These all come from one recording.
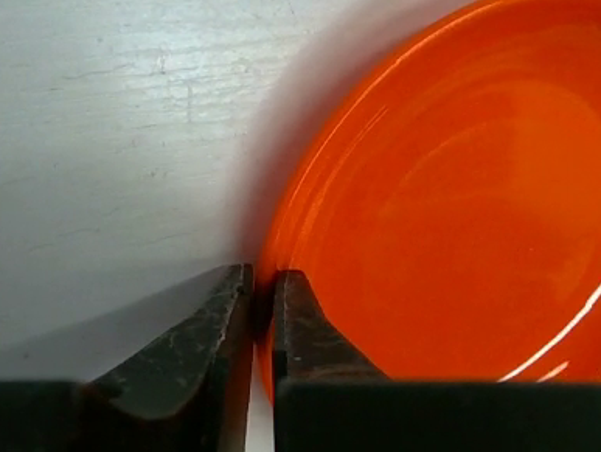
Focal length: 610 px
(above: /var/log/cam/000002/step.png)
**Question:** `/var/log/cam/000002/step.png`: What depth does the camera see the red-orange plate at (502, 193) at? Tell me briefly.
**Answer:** About 18.1 cm.

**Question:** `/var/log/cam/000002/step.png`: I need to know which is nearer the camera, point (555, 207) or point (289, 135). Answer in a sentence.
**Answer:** Point (289, 135) is the nearer one.

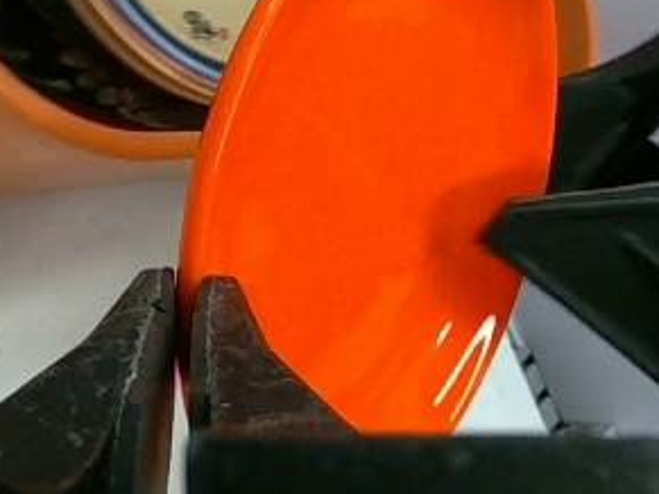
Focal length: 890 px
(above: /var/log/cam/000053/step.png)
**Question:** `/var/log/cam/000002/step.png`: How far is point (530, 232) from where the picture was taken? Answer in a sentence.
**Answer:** That's 19.4 cm.

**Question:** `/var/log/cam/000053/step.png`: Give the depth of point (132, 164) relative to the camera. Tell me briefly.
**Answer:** Looks like 28.5 cm.

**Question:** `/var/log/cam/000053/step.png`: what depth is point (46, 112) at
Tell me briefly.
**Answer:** Somewhere near 24.8 cm.

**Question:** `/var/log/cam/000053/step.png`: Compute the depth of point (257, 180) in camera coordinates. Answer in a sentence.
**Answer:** I'd say 17.0 cm.

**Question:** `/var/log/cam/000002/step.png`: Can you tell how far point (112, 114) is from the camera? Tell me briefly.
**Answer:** Roughly 12.2 cm from the viewpoint.

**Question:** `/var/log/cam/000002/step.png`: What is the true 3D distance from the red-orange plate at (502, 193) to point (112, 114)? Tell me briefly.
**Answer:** Estimated: 11.5 cm.

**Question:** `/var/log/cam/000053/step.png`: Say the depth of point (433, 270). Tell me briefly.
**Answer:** Around 22.5 cm.

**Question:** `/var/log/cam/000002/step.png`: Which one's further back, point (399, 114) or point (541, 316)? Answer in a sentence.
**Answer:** Point (541, 316) is farther.

